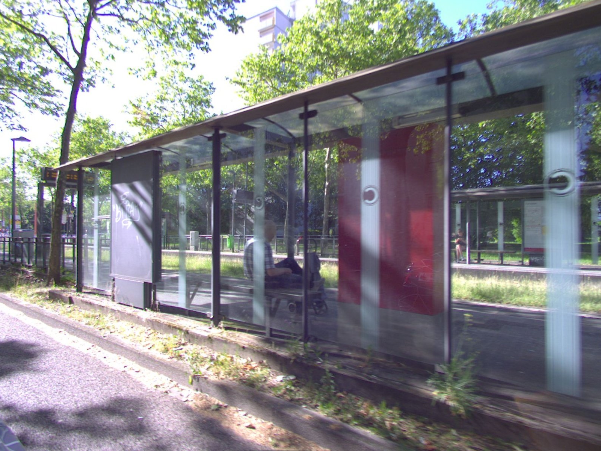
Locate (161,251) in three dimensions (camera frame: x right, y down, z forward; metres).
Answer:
(-2.02, 0.37, 5.33)

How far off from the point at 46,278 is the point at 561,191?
31.8 ft

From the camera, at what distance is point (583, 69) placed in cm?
236

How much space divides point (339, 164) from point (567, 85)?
5.64 feet

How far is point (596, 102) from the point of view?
92.4 inches

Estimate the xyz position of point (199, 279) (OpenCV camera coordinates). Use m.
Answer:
(-2.29, 1.19, 8.37)

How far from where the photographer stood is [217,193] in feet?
14.1

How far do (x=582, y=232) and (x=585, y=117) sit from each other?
669mm

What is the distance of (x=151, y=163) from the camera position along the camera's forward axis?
5158 mm

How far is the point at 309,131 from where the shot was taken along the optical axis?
11.4 feet

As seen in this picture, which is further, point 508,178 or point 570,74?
point 508,178

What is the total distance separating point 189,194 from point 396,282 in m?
6.25

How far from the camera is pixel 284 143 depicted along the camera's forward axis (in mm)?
5280

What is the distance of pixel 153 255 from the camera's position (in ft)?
17.0

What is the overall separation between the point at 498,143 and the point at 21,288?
23689 mm

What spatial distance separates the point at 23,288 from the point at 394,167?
880 centimetres

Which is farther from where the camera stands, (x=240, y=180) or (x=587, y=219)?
(x=240, y=180)

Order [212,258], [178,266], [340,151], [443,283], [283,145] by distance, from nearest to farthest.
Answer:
[340,151]
[212,258]
[178,266]
[283,145]
[443,283]

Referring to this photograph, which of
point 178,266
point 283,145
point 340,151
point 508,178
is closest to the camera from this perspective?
point 340,151

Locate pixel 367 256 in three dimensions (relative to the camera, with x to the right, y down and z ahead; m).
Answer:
(0.57, 0.26, 3.27)

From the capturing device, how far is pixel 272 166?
400cm

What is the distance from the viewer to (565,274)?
2.37 m

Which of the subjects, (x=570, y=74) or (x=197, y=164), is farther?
(x=197, y=164)
